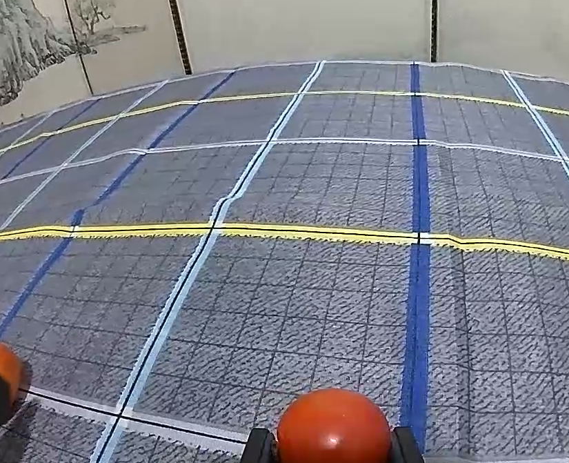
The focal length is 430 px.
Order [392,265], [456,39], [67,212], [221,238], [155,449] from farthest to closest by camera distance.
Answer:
1. [456,39]
2. [67,212]
3. [221,238]
4. [392,265]
5. [155,449]

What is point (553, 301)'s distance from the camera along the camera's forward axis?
14.8 cm

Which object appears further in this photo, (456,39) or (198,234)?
(456,39)

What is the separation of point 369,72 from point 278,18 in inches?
16.95

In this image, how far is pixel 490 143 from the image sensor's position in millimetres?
264

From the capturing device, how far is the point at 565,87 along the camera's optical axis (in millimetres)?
382

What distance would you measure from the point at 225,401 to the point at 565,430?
0.117 metres

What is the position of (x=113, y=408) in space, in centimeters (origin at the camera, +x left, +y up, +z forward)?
(6.7, -6.3, 14.1)

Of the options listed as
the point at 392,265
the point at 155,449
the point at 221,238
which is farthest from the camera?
the point at 221,238

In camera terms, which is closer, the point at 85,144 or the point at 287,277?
the point at 287,277

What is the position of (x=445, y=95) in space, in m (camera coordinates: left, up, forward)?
(-0.138, 0.128, 0.349)

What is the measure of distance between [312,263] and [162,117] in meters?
0.282

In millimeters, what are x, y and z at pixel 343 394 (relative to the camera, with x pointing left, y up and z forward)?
(-15, -42, 103)

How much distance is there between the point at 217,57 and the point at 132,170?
613 mm

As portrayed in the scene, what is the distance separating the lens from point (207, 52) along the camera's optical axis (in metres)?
0.827

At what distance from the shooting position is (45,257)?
0.773 ft

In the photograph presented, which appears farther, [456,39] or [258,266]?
[456,39]

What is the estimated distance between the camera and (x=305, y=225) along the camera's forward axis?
0.210m

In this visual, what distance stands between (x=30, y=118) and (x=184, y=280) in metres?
0.604

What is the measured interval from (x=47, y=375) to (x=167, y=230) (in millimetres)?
101

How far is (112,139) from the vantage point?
0.379m

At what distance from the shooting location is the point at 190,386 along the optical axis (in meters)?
0.144

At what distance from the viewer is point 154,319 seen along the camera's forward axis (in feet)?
0.575
